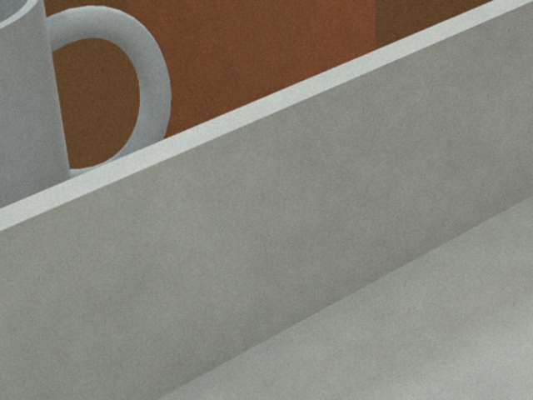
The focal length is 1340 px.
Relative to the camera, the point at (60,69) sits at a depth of 2615 mm.
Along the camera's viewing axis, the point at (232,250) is 369 mm out.
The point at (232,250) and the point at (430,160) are 76 mm apart.
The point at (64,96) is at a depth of 2514 mm.
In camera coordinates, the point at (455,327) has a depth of 393 mm.
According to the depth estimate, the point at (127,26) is 413 mm from the camera.
